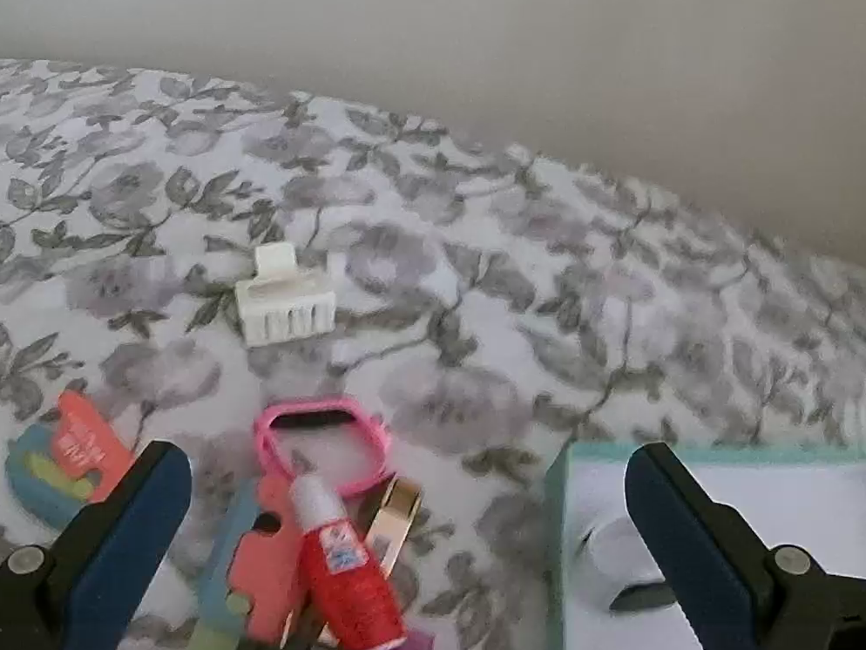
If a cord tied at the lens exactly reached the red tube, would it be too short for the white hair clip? yes
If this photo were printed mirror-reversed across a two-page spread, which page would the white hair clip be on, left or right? right
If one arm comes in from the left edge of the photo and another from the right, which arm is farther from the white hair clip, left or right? right
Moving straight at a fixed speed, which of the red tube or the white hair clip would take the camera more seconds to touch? the white hair clip
